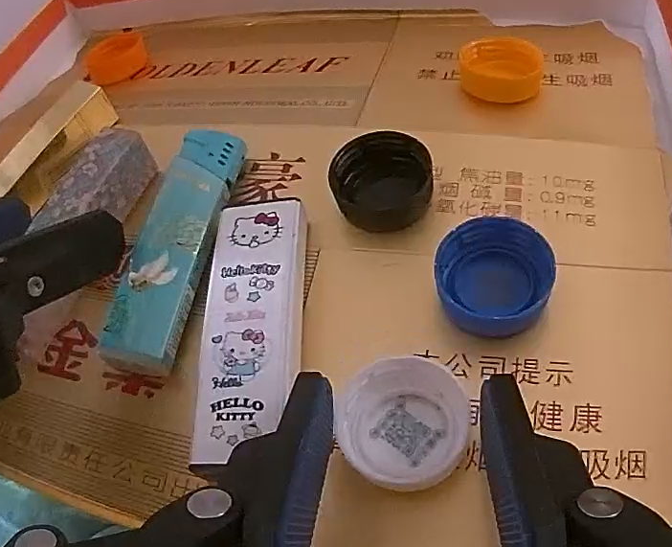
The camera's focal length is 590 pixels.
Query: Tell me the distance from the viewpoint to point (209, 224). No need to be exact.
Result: 0.18 m or so.
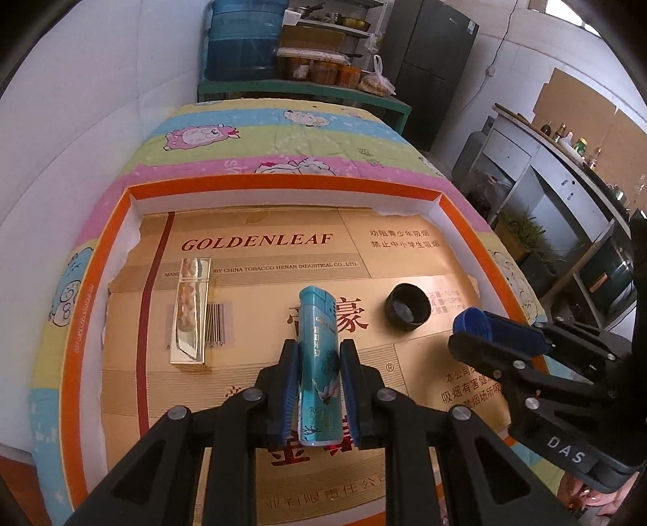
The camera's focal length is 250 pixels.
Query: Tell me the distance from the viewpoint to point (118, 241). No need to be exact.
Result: 0.13 m or so.
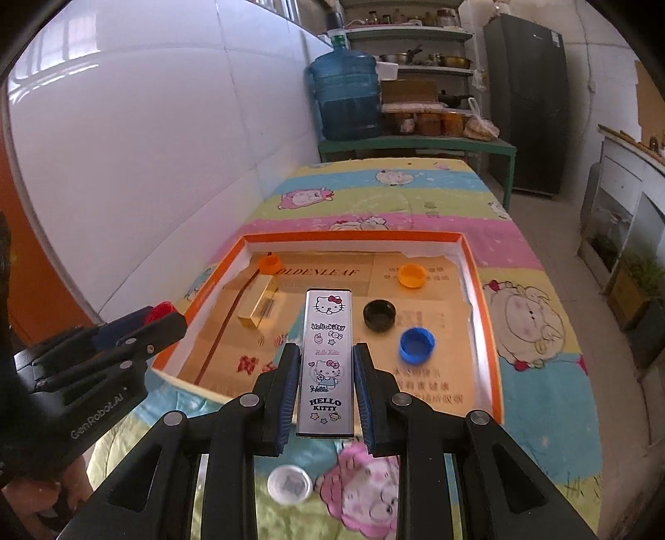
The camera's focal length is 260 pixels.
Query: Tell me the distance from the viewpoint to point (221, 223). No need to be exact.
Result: 0.43 m or so.
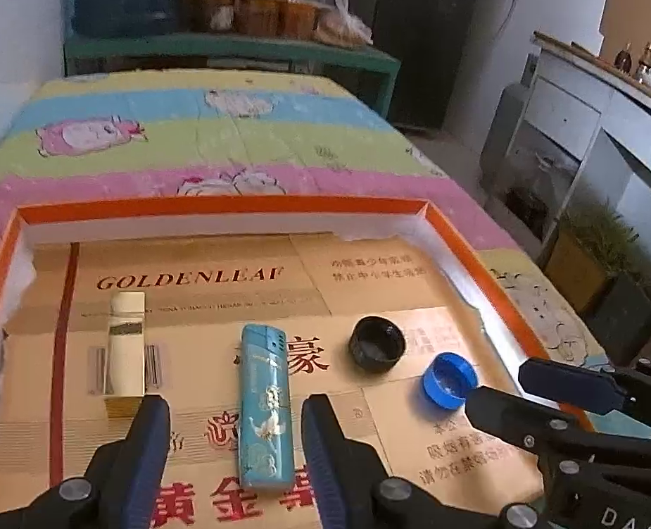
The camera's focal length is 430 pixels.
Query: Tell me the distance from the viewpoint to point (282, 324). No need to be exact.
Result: 0.23 m or so.
